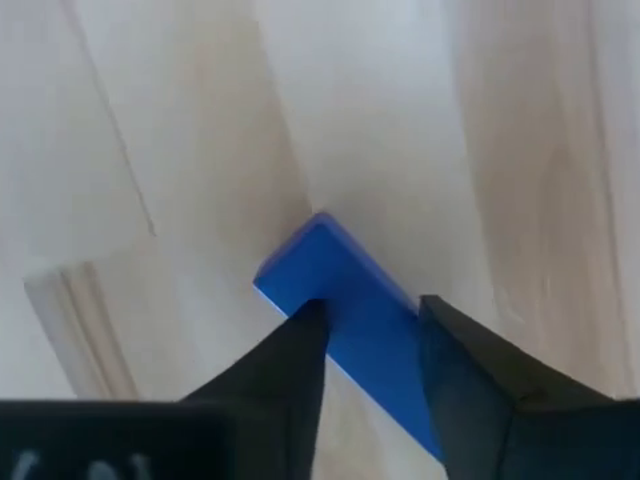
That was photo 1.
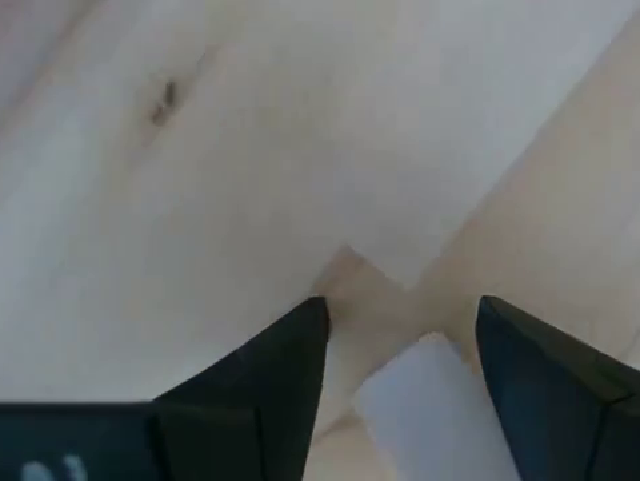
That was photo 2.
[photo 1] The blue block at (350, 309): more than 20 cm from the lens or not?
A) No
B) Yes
A
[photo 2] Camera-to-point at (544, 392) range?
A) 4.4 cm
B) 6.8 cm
B
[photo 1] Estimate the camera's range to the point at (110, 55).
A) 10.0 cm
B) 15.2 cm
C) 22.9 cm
A
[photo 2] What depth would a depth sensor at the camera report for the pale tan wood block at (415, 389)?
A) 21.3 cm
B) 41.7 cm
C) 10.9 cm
C
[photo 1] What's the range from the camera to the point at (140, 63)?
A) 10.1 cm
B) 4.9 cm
A
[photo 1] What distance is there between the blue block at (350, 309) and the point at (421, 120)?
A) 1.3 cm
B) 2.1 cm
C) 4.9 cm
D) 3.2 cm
C
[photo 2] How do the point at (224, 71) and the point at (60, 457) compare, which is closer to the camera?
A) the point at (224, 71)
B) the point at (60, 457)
B
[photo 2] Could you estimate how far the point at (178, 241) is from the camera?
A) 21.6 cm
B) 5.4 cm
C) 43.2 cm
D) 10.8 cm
D
